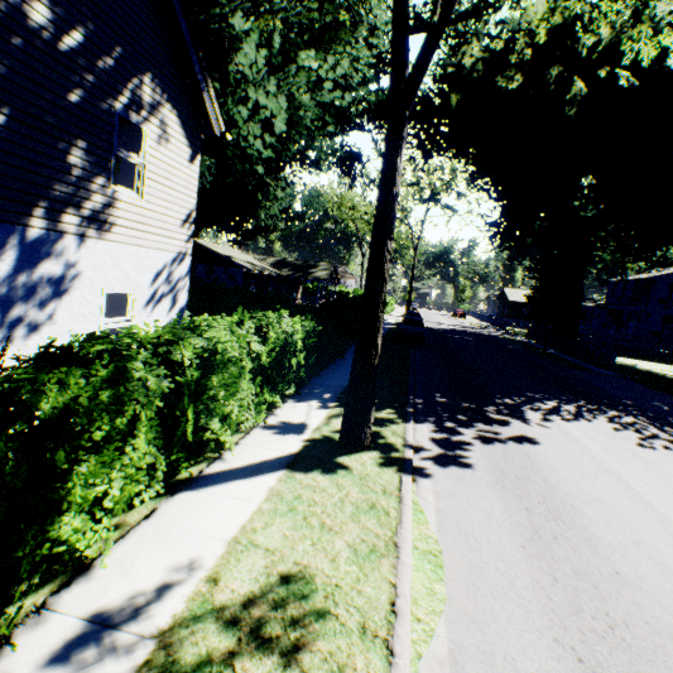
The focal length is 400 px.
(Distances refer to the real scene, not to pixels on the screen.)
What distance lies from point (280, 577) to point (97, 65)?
8.76 metres

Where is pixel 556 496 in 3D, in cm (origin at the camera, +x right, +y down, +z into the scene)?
(391, 284, 711)

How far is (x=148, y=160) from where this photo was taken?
8918 millimetres

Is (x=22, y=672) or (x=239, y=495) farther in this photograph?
(x=239, y=495)

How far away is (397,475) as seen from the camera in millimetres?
7022

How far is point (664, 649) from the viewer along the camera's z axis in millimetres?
4044

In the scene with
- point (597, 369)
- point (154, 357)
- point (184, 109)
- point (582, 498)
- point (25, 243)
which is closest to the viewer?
point (154, 357)

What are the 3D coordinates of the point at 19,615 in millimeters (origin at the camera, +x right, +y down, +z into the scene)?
(-2649, 2334, 3557)

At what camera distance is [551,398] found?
1509 centimetres

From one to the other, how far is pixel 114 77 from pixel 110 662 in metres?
8.96

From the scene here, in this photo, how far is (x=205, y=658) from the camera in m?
3.38

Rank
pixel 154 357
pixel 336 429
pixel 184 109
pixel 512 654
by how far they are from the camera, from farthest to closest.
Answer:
pixel 184 109
pixel 336 429
pixel 154 357
pixel 512 654

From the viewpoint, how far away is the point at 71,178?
7125 mm

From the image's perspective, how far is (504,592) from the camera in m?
4.63

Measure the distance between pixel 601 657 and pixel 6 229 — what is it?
9.14 metres

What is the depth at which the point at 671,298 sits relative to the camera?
41103 mm

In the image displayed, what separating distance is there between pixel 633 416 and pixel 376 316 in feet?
39.0

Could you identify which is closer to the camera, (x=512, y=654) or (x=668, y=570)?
(x=512, y=654)

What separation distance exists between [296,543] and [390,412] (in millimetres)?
6036

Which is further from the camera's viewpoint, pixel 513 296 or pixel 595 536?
pixel 513 296

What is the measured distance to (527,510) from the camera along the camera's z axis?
6522 millimetres

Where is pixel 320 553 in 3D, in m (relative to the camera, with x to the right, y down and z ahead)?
(-0.18, 2.53, 4.79)

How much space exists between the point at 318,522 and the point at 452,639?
2.05 meters
